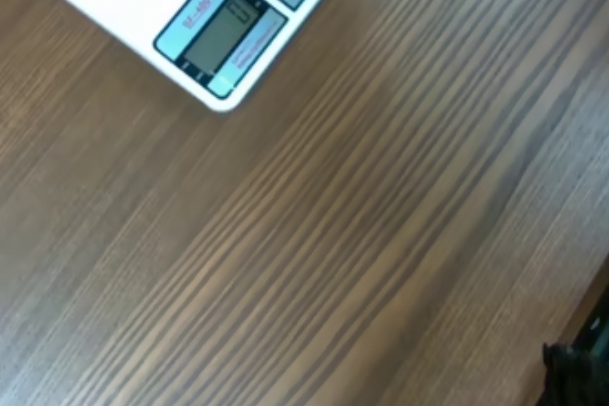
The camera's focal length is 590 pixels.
Horizontally, the scale at (203, 8) is offset from the gripper to the left.
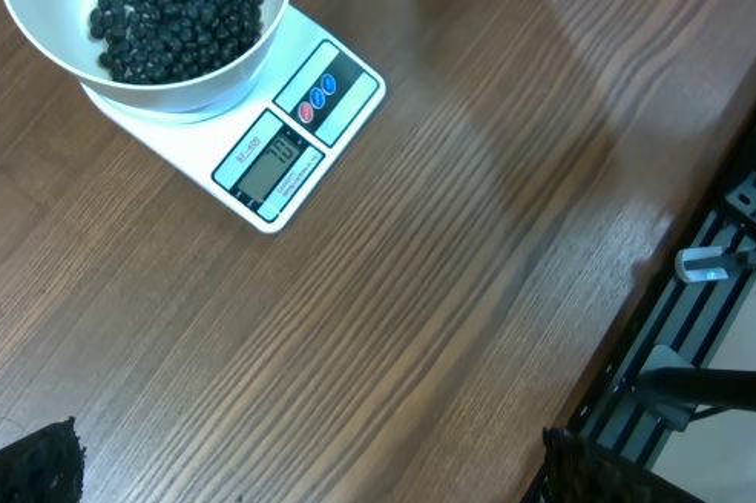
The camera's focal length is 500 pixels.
Horizontally, the bowl at (54, 25) is offset from the gripper to the left.
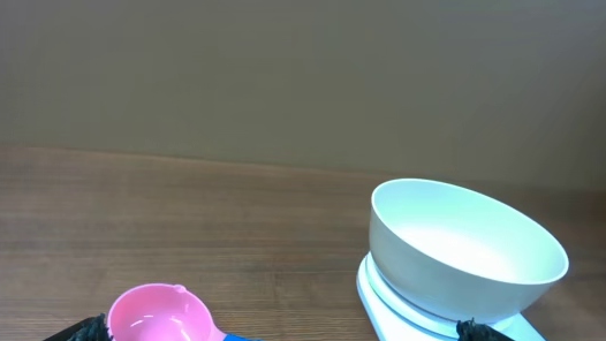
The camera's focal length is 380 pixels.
Horizontally, the scale at (418, 335) is offset from the gripper to the right.
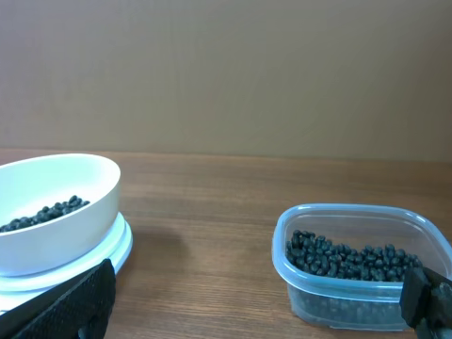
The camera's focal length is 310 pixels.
Horizontally, the bowl at (24, 185) is offset from the gripper to the left.
